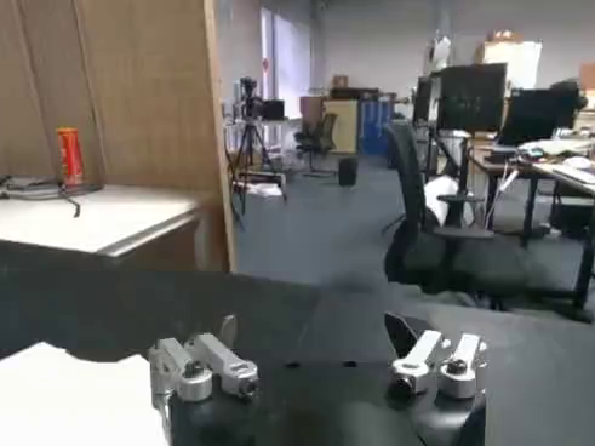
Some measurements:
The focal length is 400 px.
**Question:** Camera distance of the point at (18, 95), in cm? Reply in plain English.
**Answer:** The point at (18, 95) sits 164.9 cm from the camera.

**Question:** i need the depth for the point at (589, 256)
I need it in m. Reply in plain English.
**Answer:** The point at (589, 256) has a depth from the camera of 2.193 m.

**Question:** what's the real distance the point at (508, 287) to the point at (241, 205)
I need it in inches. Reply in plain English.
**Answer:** Measured in 3D, the distance from the point at (508, 287) to the point at (241, 205) is 125.3 in.

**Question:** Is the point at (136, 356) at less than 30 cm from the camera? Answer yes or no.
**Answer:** No

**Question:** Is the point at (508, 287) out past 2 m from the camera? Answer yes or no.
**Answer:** No

